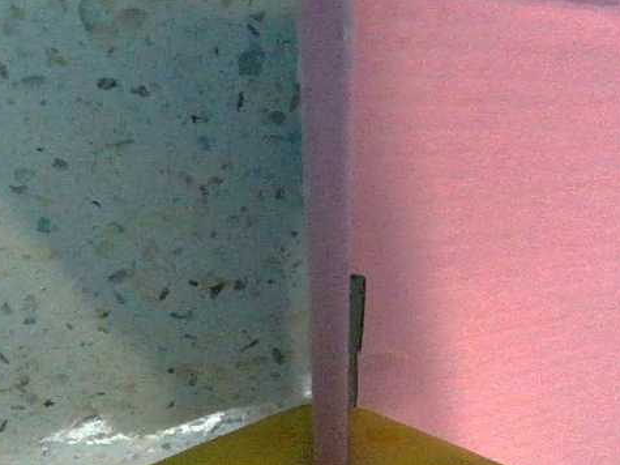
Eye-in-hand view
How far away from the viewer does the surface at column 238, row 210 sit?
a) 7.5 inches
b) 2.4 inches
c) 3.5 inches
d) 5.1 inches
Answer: c)
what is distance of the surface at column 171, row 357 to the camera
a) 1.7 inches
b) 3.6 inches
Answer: b)
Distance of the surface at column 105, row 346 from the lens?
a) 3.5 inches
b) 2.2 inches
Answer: a)
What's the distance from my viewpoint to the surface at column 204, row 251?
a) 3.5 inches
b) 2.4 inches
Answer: a)
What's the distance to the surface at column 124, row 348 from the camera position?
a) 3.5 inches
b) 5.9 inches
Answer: a)
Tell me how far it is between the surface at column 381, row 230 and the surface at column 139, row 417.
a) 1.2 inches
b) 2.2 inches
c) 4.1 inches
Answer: b)
